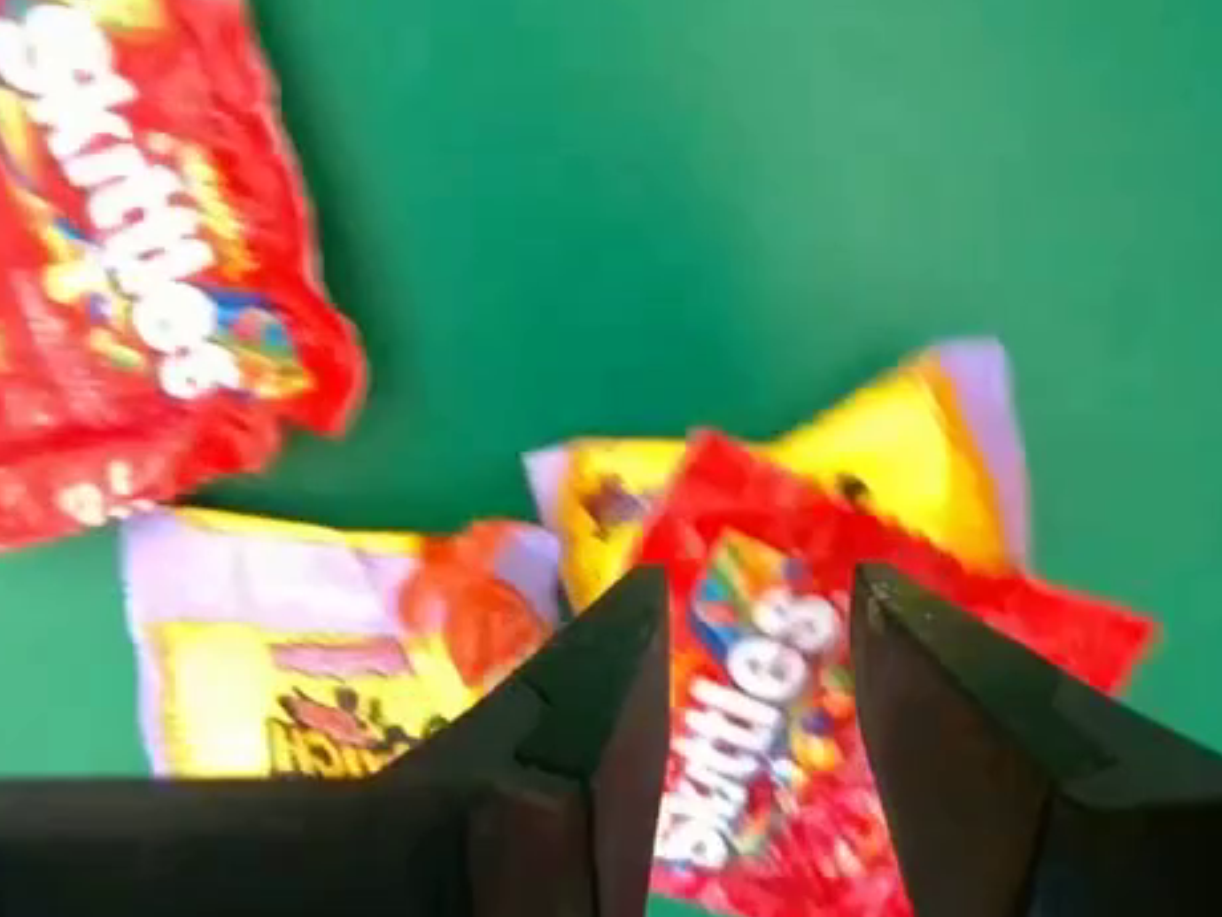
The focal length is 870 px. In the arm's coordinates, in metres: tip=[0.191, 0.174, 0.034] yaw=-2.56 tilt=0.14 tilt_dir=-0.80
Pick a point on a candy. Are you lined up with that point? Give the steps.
Candy: at (782, 660)
Going straight down, the gripper lands at: (762, 572)
Error right in the picture ~ 0.003 m
Error up in the picture ~ -0.012 m
Picture right, in the arm's axes = (cos(yaw), sin(yaw)) = (cos(-2.56), sin(-2.56)) = (-0.836, -0.549)
Picture up, in the arm's axes = (-sin(yaw), cos(yaw)) = (0.549, -0.836)
Move = error right * picture right + error up * picture up = 0.003 * (-0.836, -0.549) + (-0.012) * (0.549, -0.836) = (-0.009, 0.008) m
Target = tip + move = (0.191, 0.174) + (-0.009, 0.008) = (0.182, 0.182) m
Length of the move = sqrt((-0.009)**2 + 0.008**2) = 0.012 m
Lined up (within 0.02 m)? 0.012 < 0.02, so yes
